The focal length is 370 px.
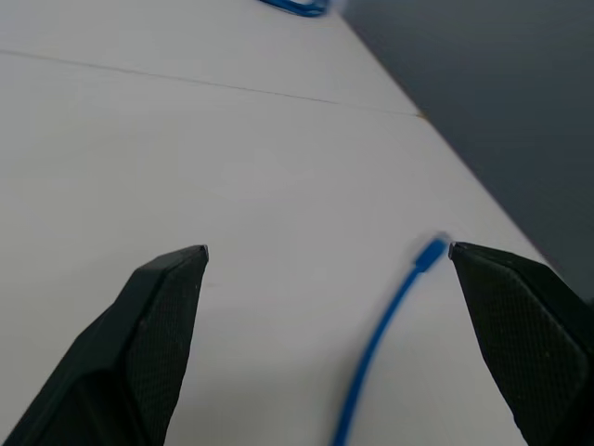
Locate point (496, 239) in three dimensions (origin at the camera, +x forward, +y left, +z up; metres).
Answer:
(0.328, -0.184, -0.015)

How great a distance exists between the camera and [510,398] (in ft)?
0.24

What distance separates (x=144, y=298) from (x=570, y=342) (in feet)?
0.24

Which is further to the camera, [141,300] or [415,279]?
[415,279]

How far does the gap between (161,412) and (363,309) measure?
0.15 meters

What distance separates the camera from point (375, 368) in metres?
0.18

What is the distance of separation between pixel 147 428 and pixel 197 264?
0.130ft

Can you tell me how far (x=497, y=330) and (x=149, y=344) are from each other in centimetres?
7.1

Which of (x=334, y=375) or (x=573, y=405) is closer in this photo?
(x=573, y=405)

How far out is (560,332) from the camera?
61 millimetres

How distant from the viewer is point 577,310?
0.06 metres

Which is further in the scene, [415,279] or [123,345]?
[415,279]

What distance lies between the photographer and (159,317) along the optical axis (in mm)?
68

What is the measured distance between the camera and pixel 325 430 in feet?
0.49

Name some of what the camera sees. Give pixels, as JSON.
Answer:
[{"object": "blue cable", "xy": [376, 339]}]

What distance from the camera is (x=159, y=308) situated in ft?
0.23

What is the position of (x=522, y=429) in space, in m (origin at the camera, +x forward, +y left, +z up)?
(0.070, -0.045, -0.040)

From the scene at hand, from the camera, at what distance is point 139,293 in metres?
0.07
